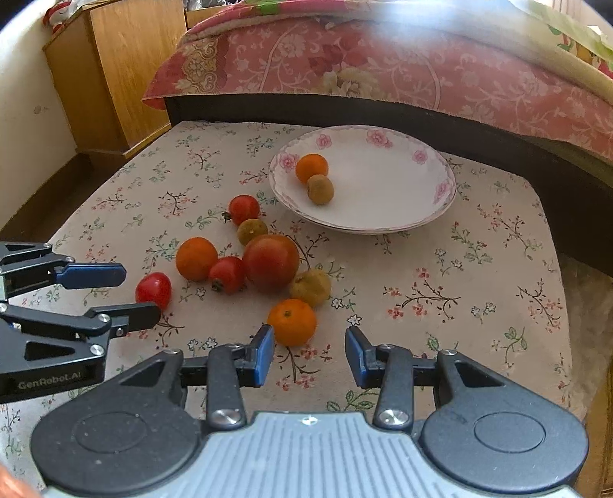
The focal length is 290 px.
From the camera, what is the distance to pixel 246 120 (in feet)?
1.338

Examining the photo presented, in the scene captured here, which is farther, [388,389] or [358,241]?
[358,241]

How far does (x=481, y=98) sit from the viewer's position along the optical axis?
10.02 inches

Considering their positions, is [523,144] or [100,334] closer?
[100,334]

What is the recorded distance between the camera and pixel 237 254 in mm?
242

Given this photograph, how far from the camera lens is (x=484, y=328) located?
0.181 meters

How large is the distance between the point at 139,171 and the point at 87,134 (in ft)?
2.434

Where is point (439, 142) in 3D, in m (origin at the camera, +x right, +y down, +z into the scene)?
(0.169, -0.160, 0.317)

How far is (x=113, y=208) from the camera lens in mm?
295

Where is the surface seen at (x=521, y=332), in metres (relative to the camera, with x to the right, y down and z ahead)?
(0.165, 0.052, 0.172)

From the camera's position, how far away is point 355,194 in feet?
0.902

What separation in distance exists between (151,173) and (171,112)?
19.8 cm

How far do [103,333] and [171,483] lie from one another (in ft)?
0.386

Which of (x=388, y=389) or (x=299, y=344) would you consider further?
(x=299, y=344)

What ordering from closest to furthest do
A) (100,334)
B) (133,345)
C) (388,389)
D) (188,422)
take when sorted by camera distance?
1. (188,422)
2. (388,389)
3. (100,334)
4. (133,345)

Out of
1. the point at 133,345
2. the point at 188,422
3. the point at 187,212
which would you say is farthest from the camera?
the point at 187,212

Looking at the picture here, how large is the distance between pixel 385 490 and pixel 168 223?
0.979 feet

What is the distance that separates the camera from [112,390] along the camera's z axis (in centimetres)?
5.2

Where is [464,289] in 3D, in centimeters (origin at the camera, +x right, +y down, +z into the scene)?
(12.4, 1.9, 20.4)

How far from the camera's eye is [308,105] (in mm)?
356

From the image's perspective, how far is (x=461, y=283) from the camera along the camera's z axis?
0.207 meters

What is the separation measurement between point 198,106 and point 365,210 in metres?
0.368

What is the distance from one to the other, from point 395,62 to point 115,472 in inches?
15.92
